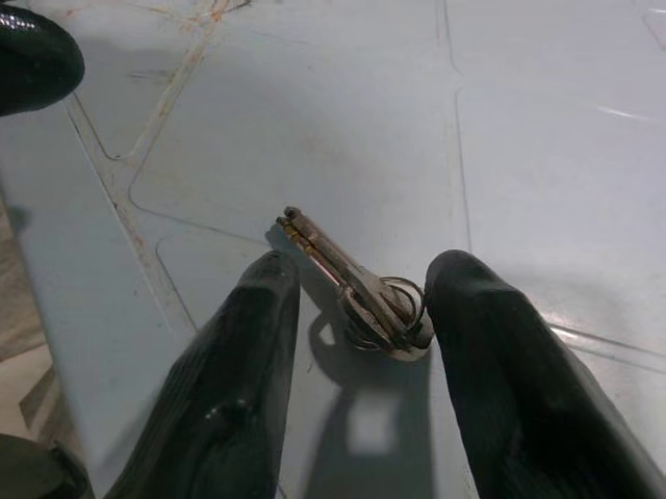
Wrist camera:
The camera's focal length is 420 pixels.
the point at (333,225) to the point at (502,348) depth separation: 62 mm.
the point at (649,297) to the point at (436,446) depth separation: 25 mm.
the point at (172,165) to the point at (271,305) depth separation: 65 mm.
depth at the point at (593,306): 119 mm.
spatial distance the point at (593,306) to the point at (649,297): 18 mm.
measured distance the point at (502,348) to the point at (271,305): 38 mm.
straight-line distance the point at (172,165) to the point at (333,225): 58 mm.
